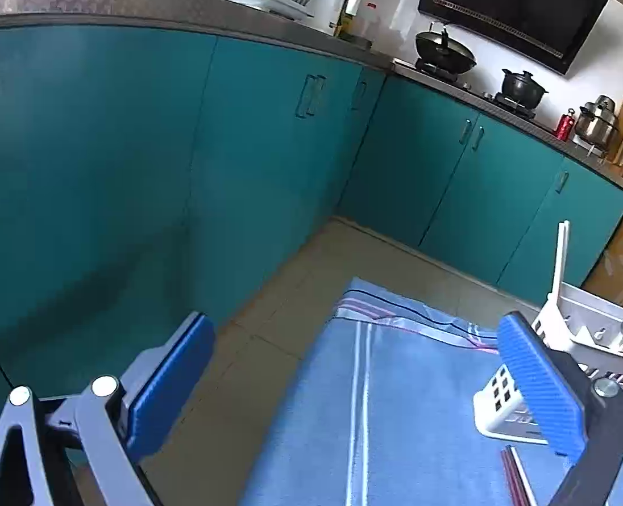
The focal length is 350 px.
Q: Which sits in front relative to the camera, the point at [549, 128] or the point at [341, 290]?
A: The point at [341, 290].
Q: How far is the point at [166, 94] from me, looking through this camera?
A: 0.36m.
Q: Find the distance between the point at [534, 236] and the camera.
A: 1.31m.
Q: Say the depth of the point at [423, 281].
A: 1.42m.
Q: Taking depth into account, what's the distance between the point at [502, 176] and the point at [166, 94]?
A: 1.33m.
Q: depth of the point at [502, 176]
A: 1.27m.
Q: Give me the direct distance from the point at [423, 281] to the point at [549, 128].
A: 1.12m.
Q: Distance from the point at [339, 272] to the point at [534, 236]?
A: 0.88m.
